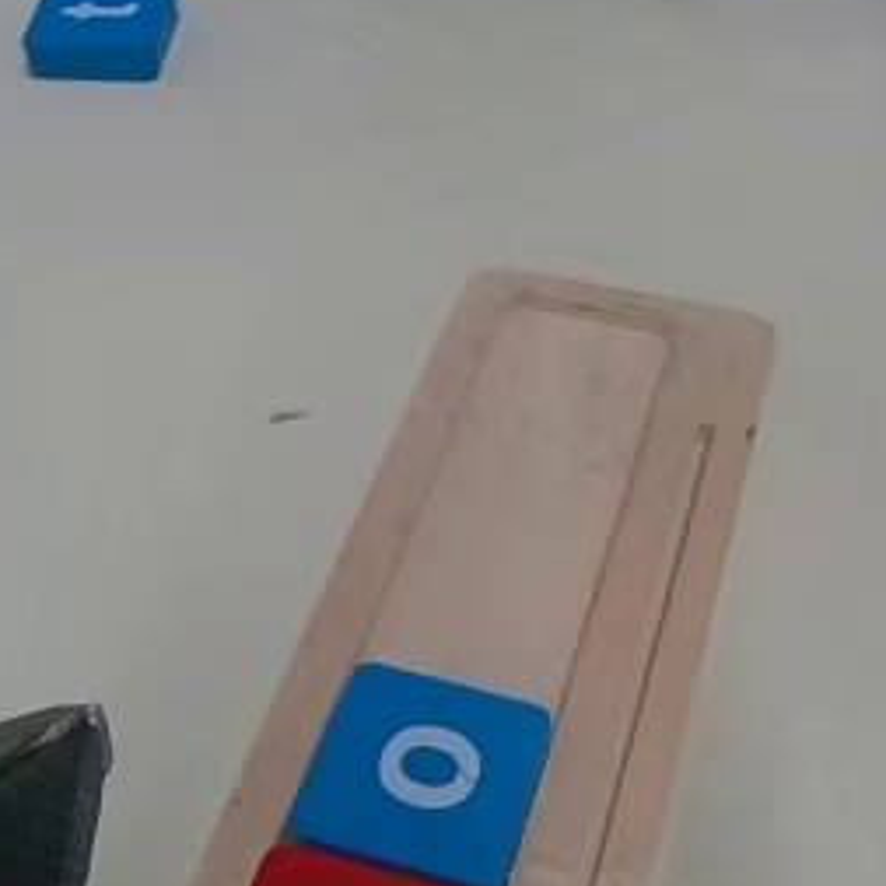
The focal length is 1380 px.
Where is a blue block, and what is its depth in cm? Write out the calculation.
Pixel: (421, 779)
Endpoints: (322, 742), (529, 808)
Span in the image = √((529 − 322)² + (808 − 742)²) = 217 px
Real span ≈ 2.8 cm
Distance = focal length × real span / span in the image = 1380 × 2.8 / 217 = 17.8 cm
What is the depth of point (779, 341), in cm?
23.4
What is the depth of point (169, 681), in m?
0.195
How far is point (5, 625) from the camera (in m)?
0.201
